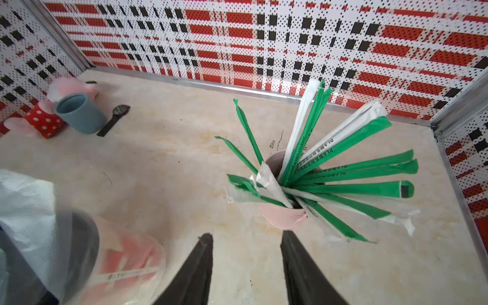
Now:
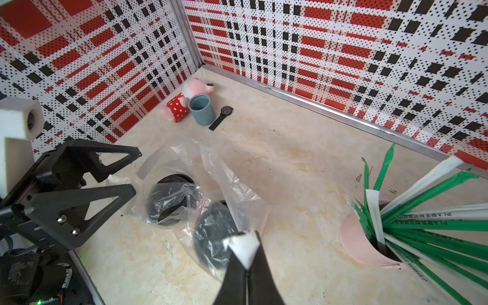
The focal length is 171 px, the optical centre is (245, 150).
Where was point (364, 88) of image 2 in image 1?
[262, 59]
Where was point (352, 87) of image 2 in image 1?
[251, 60]
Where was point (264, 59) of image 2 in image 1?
[159, 47]
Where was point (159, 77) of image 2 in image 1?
[18, 87]
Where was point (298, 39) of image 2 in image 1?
[182, 14]
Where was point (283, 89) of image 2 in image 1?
[191, 78]
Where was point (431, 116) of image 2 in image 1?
[320, 73]
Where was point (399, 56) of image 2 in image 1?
[276, 16]
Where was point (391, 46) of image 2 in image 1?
[267, 7]
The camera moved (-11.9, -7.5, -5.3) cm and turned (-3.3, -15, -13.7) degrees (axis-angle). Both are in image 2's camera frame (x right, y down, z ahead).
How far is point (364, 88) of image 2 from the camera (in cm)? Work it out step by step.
Match in image 1: (262, 59)
Lens distortion: small, but non-square pixels can throw off triangulation
Depth by eye ~ 50.1 cm
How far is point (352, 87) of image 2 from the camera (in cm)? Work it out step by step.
Match in image 1: (251, 60)
Lens distortion: small, but non-square pixels can throw off triangulation
Depth by eye ~ 52.3 cm
